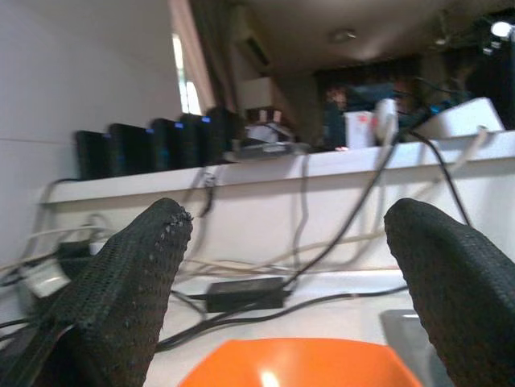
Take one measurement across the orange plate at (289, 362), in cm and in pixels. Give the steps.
Actual size ≈ 17.2 cm
Endpoints: (200, 362), (402, 362)
Apparent size = 402 - 200 = 202 px
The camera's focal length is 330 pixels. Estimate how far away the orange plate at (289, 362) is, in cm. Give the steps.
Depth = focal length × actual size / apparent size = 330 × 17.2 / 202 = 28.1 cm
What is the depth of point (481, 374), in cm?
6.3
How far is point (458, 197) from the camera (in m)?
0.422
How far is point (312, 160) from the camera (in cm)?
52.6
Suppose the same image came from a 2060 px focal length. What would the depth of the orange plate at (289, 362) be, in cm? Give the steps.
Depth = focal length × actual size / apparent size = 2060 × 17.2 / 202 = 175.4 cm
